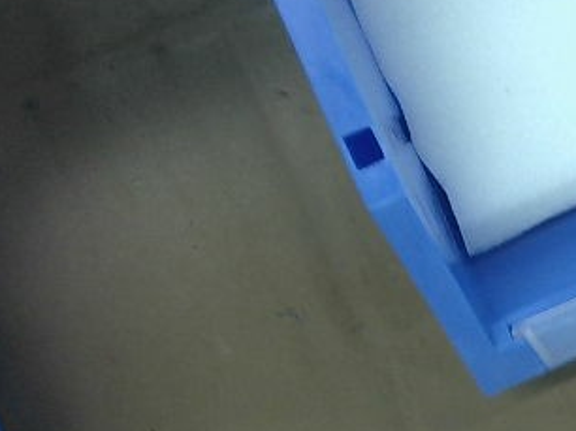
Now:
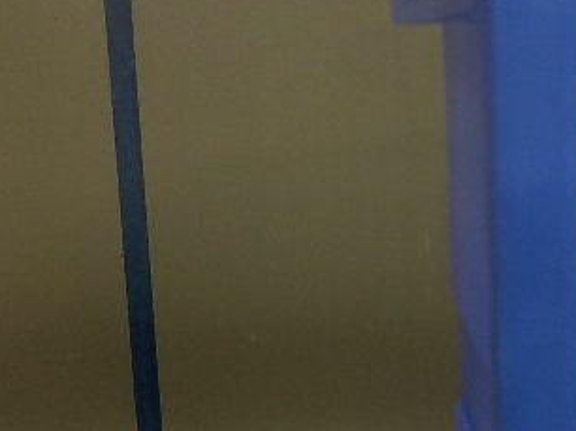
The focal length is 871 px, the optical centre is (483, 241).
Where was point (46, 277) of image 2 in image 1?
out of view
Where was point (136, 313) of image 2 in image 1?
out of view
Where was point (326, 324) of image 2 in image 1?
out of view
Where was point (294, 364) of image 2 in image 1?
out of view
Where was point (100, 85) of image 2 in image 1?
out of view
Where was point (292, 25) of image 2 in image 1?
out of view
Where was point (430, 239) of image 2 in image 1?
out of view
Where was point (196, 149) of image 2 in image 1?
out of view
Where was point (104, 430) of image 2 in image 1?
out of view
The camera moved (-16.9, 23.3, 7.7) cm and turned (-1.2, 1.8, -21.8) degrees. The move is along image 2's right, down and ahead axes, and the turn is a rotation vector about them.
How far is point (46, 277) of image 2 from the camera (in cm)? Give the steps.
In image 1: out of view, so can't triangulate
Estimated depth ≈ 34.8 cm
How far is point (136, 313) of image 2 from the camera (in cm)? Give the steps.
In image 1: out of view, so can't triangulate
Estimated depth ≈ 35.1 cm
